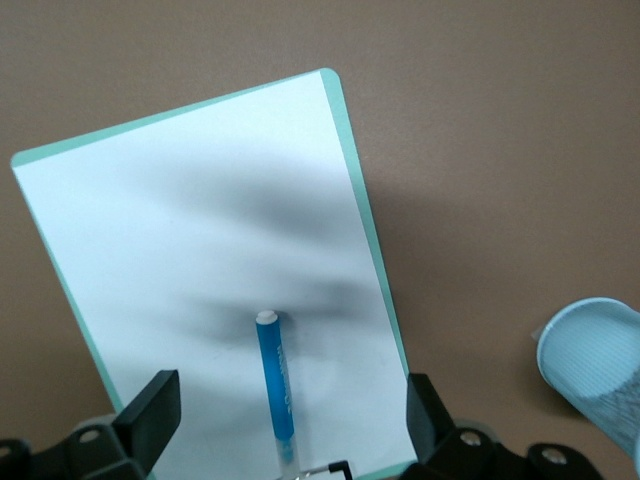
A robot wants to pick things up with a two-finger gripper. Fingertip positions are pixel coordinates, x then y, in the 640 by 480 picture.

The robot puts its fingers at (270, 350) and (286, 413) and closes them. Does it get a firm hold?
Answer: No

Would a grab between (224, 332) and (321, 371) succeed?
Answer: Yes

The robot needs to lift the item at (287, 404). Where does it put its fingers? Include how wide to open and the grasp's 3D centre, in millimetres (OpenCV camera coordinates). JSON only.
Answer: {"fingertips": [[253, 386], [303, 380]], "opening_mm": 37, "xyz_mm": [-32, 105, 286]}

